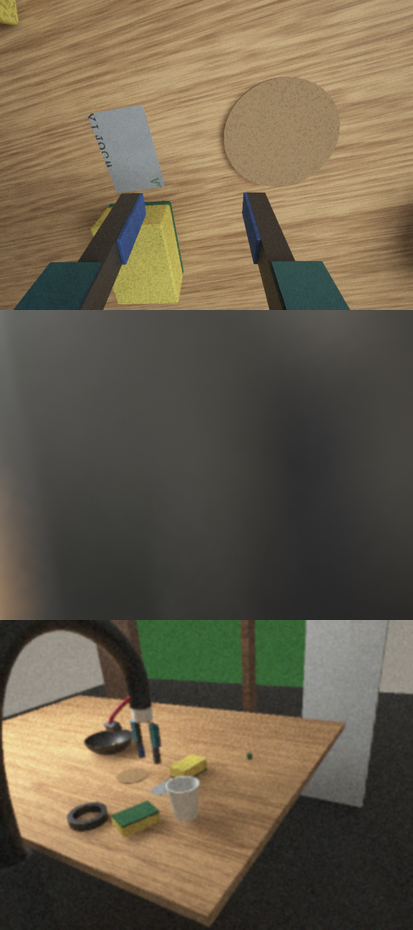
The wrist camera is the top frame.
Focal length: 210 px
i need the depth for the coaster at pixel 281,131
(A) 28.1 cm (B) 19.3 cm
(B)
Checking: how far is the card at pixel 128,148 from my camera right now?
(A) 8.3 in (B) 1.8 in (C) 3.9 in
(A)
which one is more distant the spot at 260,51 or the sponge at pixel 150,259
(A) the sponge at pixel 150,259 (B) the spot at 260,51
(A)
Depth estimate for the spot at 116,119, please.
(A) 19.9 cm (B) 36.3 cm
(A)
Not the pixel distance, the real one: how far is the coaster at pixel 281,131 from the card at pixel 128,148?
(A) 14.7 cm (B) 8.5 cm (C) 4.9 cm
(A)
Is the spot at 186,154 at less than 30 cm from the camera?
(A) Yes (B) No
(A)
